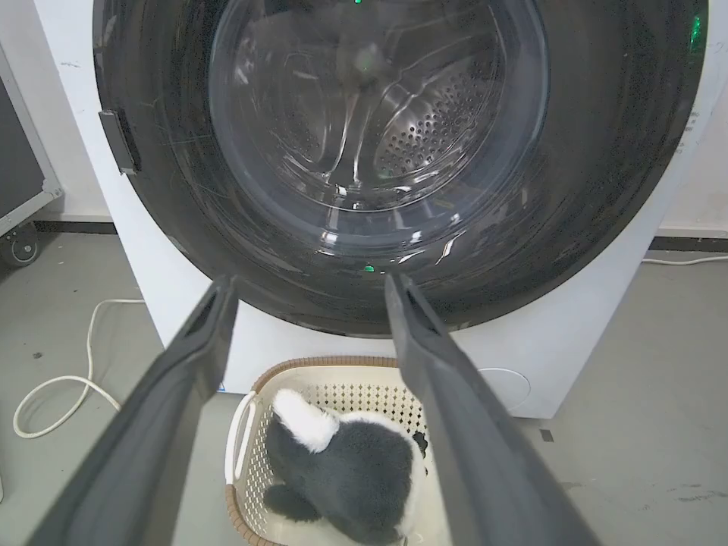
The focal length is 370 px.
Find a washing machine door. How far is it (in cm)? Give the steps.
Pixel: (598, 189)
Edge pixels: (128, 168), (664, 168)
Span in pixels = 664 − 128 = 536 px
True span ≈ 46.7 cm
Depth = focal length × true span ÷ span in pixels = 370 × 46.7 ÷ 536 = 32.2 cm
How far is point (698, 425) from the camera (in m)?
0.555
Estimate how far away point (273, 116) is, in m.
0.377
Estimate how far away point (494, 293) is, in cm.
37.2
